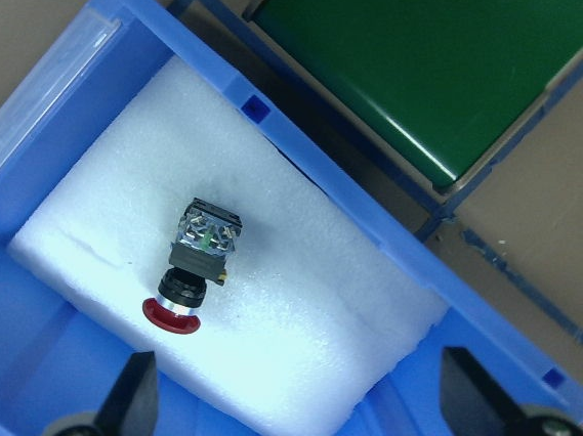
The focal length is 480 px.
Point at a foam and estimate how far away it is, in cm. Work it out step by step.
Location: (315, 313)
Edges: (88, 149), (361, 397)
Span in pixels = √((361 − 88)² + (397 − 149)²) = 369 px
True span ≈ 26.5 cm
Distance from the camera = focal length × true span / span in pixels = 480 × 26.5 / 369 = 34.5 cm
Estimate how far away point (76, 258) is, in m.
0.33
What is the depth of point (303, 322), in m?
0.34
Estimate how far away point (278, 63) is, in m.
0.33
